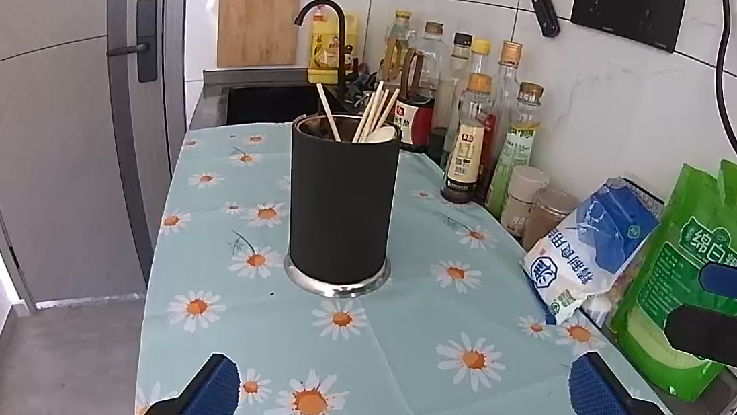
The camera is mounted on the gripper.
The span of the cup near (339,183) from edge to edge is 10 cm.
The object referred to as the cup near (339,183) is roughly 19 cm long.
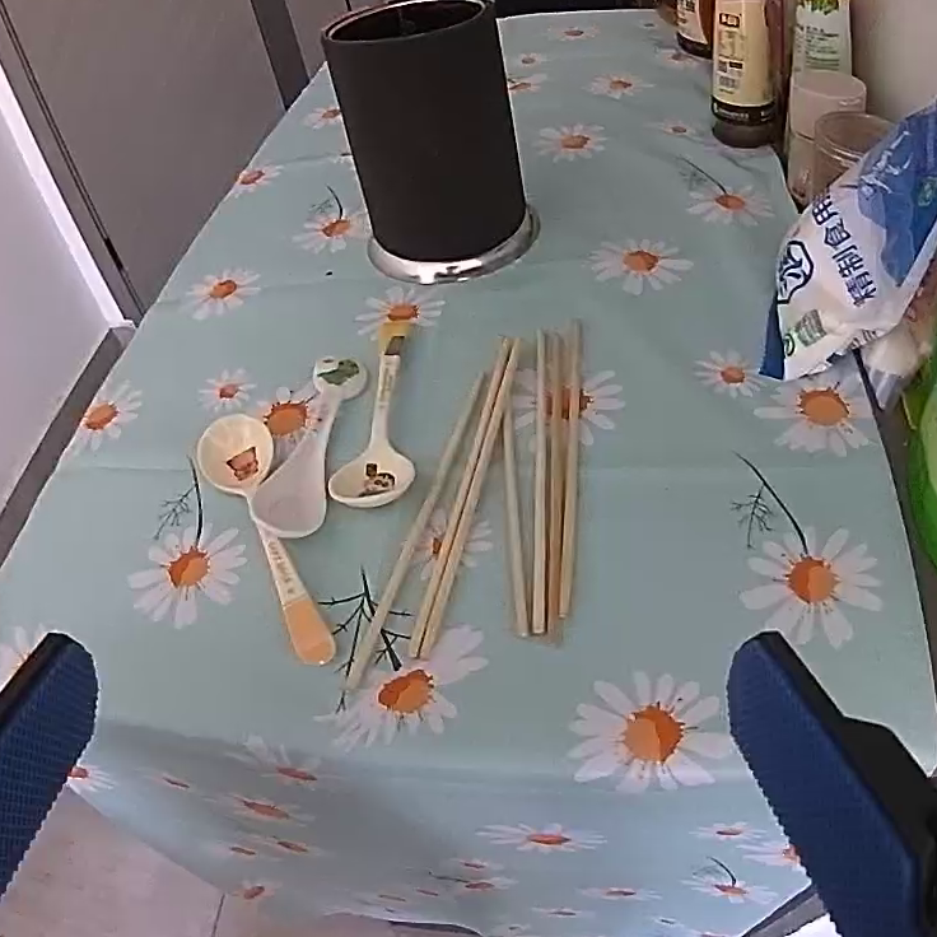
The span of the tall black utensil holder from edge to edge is 10 cm.
